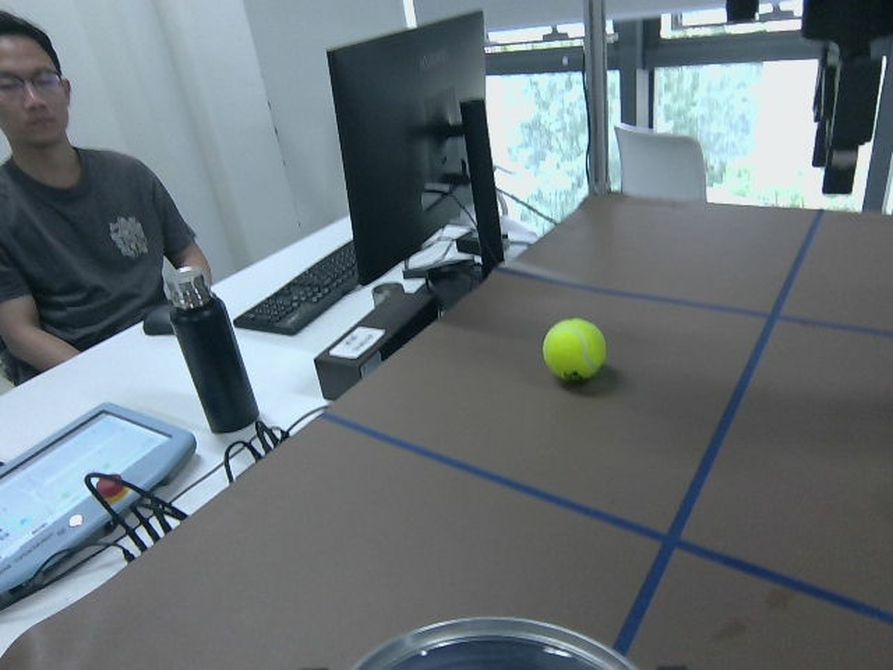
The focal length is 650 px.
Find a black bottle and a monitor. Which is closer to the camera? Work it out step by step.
Black bottle: pixel (200, 320), depth ≈ 82.6 cm
Monitor: pixel (408, 87), depth ≈ 96.3 cm
Compare the depths: 82.6 < 96.3
Closer: black bottle
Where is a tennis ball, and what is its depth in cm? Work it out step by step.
Position in the image: (575, 349)
Endpoints: (552, 326), (596, 371)
Apparent span = √((596 − 552)² + (371 − 326)²) = 63 px
True span ≈ 6.8 cm
Distance from the camera = focal length × true span / apparent span = 650 × 6.8 / 63 = 70.2 cm
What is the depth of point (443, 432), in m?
0.674
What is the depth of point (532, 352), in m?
0.789
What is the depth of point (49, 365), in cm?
137.4
